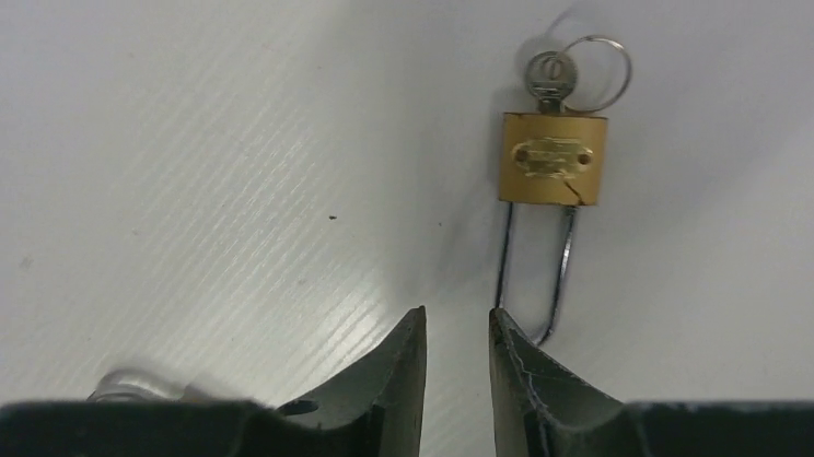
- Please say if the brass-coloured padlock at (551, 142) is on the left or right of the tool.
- Right
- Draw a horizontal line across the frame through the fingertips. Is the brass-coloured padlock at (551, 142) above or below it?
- Above
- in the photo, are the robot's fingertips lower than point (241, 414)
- No
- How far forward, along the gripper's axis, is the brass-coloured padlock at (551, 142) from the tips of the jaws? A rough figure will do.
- Approx. 0.03 metres
